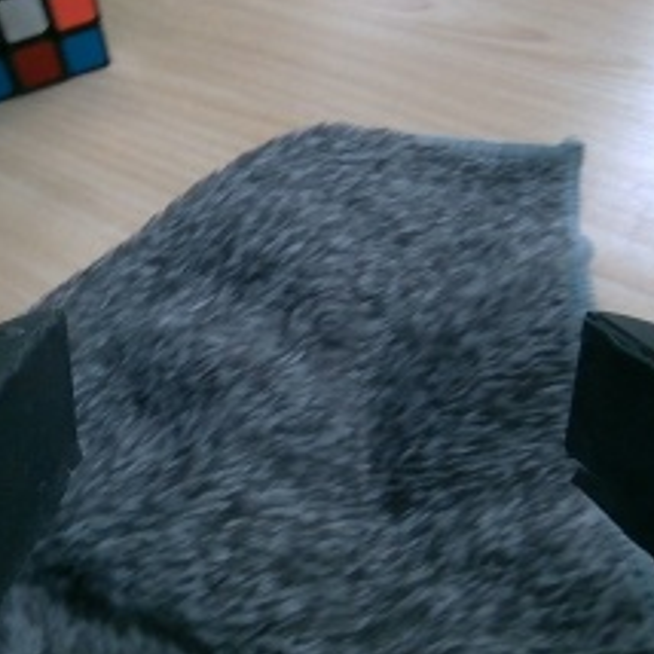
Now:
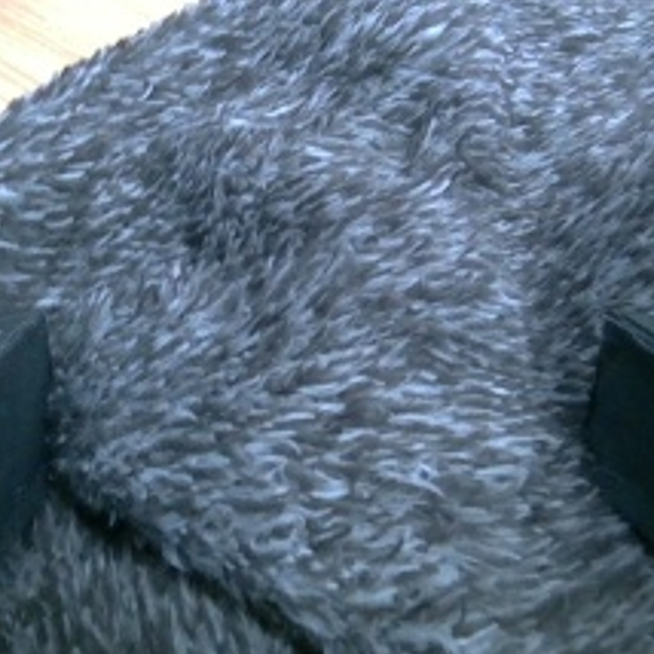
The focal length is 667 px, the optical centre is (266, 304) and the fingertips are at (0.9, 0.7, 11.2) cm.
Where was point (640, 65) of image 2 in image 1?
[450, 251]
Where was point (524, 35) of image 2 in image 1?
[368, 235]
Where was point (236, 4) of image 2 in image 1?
[165, 234]
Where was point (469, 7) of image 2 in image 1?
[321, 226]
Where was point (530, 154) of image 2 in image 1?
[374, 320]
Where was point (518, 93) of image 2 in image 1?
[363, 278]
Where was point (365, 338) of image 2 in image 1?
[244, 460]
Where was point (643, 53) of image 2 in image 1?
[453, 241]
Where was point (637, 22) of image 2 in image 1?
[451, 217]
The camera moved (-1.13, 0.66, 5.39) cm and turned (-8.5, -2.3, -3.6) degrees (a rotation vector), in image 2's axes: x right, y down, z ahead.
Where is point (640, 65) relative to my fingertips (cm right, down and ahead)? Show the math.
Match in image 1: (450, 251)
Lens distortion: small
Corrected for the turn = (450, 251) rotated by (8.5, 2.3, 3.6) degrees = (490, 161)
Shift in x = 490 - 640 = -150 px
Pixels from centre = 490 - 266 = 224 px
Depth = (focal length * move right - pixels from centre * move ahead) / shift = (667 * (-1.13) - 224 * 5.39) / (-150) = (-753.71 - 1207.36) / (-150) = -1961.07 / (-150) = 13.1 cm
Right of the camera = (x - centre x) * depth / focal length = (640 - 266) * 13.1 / 667 = 7.3 cm
Down from the camera = (y - centre y) * depth / focal length = (65 - 304) * 13.1 / 667 = -4.7 cm
From the fingertips = (right, down, depth) - fingertips = (7.3, -4.7, 13.1) - (0.9, 0.7, 11.2) = (6.4, -5.4, 1.9) cm
If I closed now, would that point be between the fingertips? no
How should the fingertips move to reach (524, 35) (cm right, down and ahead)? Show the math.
Match in image 1: (368, 235)
Lens distortion: small
Corrected for the turn = (368, 235) rotated by (8.5, 2.3, 3.6) degrees = (406, 140)
Shift in x = 406 - 524 = -118 px
Pixels from centre = 406 - 266 = 140 px
Depth = (focal length * move right - pixels from centre * move ahead) / shift = (667 * (-1.13) - 140 * 5.39) / (-118) = (-753.71 - 754.6) / (-118) = -1508.31 / (-118) = 12.8 cm
Right of the camera = (x - centre x) * depth / focal length = (524 - 266) * 12.8 / 667 = 5.0 cm
Down from the camera = (y - centre y) * depth / focal length = (35 - 304) * 12.8 / 667 = -5.2 cm
From the fingertips = (right, down, depth) - fingertips = (5.0, -5.2, 12.8) - (0.9, 0.7, 11.2) = (4.1, -5.9, 1.6) cm
If I closed now, would that point be between the fingertips? no
